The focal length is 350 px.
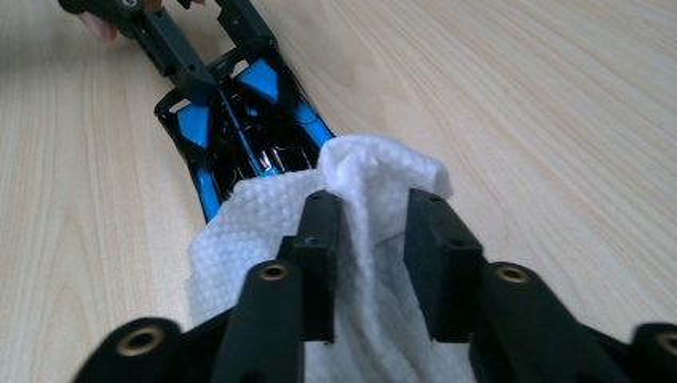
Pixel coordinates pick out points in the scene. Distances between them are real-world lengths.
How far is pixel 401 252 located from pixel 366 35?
7.47 inches

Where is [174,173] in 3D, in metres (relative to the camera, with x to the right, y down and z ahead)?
(-0.087, -0.010, 0.185)

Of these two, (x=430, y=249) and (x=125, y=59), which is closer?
(x=430, y=249)

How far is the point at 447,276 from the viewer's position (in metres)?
0.07

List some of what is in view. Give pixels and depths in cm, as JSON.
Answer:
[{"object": "white embossed wet wipe", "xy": [262, 232], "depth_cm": 10.1}]

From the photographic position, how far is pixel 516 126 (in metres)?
0.18

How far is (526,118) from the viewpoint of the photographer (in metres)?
0.18

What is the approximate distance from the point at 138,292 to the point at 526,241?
165mm

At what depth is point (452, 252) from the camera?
67mm

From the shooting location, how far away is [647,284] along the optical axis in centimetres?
12.8

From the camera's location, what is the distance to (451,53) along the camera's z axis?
21.6 centimetres

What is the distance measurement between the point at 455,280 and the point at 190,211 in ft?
0.46

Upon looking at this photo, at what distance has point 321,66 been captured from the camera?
0.22 metres

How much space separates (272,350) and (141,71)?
257 mm

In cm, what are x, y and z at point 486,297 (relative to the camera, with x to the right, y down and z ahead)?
(2.7, 1.9, 6.2)

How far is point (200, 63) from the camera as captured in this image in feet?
0.52

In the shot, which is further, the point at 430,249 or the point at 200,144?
the point at 200,144

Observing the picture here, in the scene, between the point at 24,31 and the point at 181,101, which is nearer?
the point at 181,101
